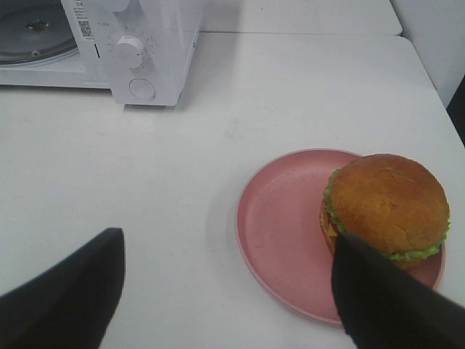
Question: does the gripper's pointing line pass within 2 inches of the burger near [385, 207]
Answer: no

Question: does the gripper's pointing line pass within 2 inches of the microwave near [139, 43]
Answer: no

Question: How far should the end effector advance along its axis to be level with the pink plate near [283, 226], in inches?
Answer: 9.2 inches

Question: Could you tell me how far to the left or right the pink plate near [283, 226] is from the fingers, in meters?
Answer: 0.059 meters right

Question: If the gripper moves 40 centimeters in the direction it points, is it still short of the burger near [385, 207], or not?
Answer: no

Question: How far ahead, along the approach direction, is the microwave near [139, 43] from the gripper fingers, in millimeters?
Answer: 375 millimeters

